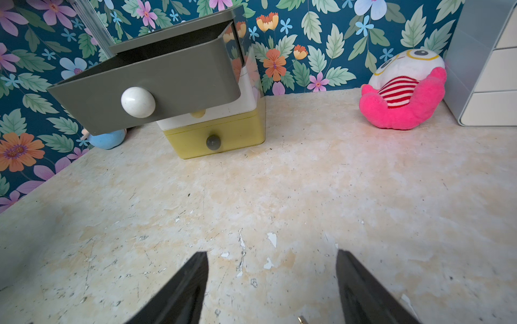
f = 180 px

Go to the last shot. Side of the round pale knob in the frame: left.
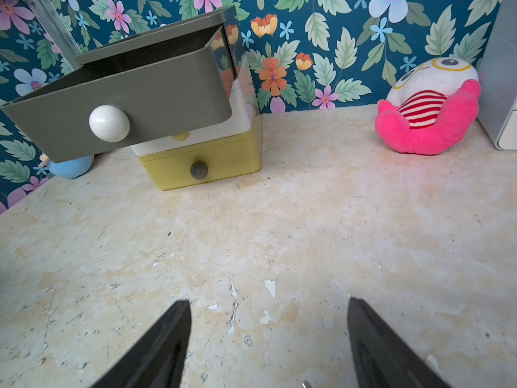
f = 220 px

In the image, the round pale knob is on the left.
